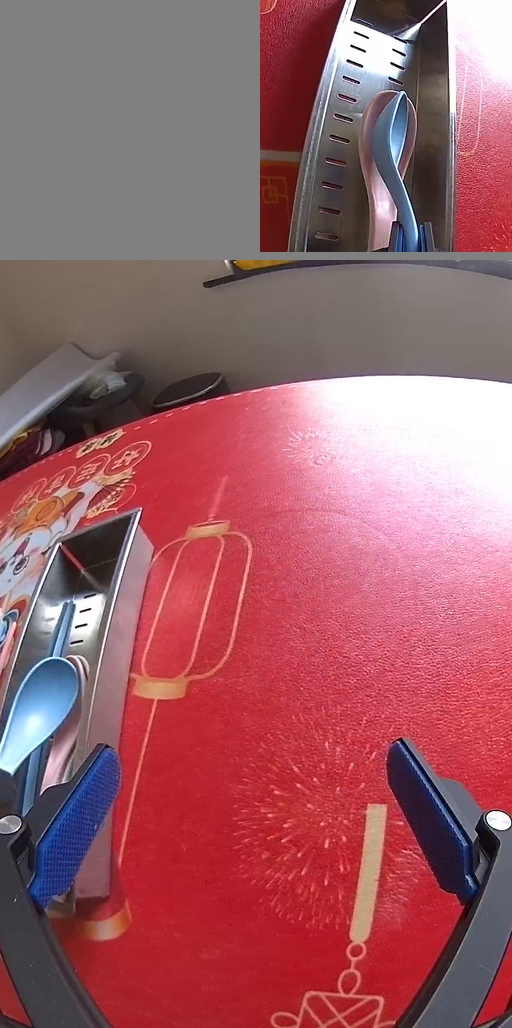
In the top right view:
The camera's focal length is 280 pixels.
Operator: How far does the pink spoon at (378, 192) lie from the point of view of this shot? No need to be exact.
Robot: About 14cm.
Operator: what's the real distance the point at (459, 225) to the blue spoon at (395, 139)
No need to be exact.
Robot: About 11cm.
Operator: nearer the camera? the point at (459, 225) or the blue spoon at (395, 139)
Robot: The blue spoon at (395, 139).
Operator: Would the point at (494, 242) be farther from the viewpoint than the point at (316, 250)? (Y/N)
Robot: Y.
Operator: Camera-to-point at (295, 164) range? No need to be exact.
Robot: About 16cm.
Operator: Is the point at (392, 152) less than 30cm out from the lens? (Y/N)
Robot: Y.
